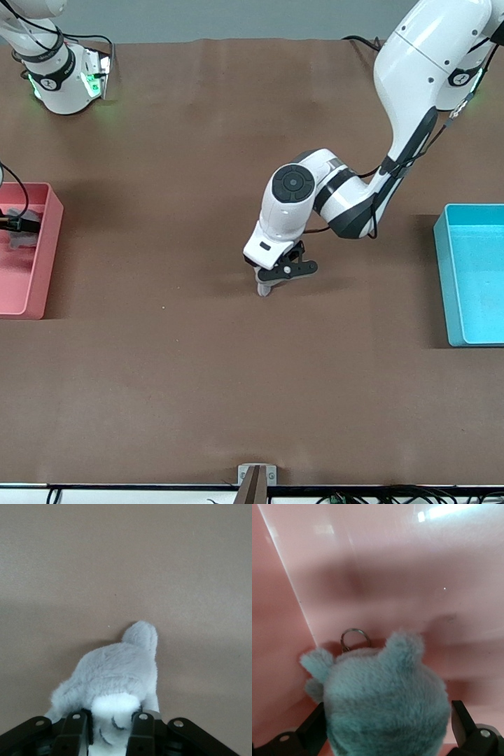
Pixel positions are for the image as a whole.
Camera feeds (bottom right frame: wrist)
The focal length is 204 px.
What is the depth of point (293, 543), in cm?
13.8
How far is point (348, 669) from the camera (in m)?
0.12
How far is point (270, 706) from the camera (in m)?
0.13
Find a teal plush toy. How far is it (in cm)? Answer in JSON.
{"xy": [385, 706], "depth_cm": 11.1}
